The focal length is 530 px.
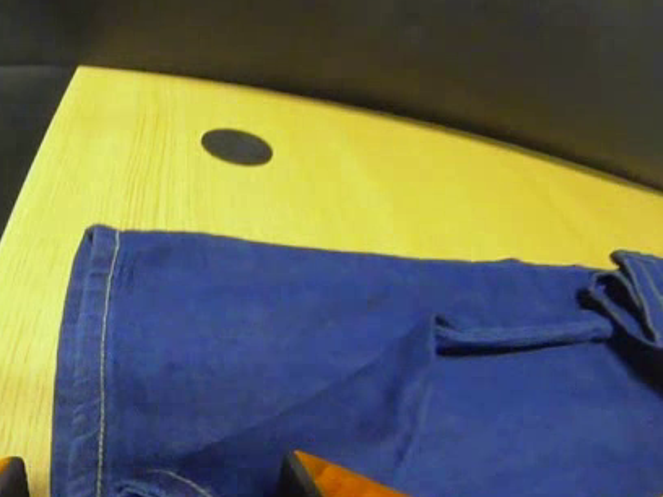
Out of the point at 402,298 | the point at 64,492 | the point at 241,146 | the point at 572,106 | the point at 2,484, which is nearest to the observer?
the point at 2,484

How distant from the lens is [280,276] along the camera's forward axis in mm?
274

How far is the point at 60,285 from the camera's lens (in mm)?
230

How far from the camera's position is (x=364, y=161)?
1.481 ft

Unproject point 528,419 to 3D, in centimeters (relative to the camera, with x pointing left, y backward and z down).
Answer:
(-11.2, -25.3, 9.9)

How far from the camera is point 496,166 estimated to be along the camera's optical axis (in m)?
0.548

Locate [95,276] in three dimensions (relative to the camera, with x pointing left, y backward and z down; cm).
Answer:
(11.2, -22.8, 1.6)

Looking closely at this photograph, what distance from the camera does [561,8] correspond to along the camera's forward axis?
18.57 inches

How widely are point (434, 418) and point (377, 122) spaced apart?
0.366m

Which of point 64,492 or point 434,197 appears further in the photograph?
point 434,197

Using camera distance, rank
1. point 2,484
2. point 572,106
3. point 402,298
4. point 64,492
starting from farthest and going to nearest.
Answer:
1. point 572,106
2. point 402,298
3. point 64,492
4. point 2,484

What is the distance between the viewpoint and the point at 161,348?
8.30 inches

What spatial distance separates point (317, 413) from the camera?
0.209m

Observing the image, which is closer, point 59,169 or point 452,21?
point 59,169

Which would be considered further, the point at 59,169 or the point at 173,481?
the point at 59,169

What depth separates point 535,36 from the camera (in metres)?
0.493

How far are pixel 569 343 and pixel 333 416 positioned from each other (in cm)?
19.2

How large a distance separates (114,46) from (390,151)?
0.892ft

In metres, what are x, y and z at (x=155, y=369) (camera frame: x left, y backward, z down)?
(0.071, -0.201, 0.058)

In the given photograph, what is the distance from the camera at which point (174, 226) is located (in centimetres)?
30.3

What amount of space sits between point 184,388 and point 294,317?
0.243 feet

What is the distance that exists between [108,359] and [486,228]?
0.334 metres

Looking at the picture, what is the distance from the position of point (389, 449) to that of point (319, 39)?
392 millimetres
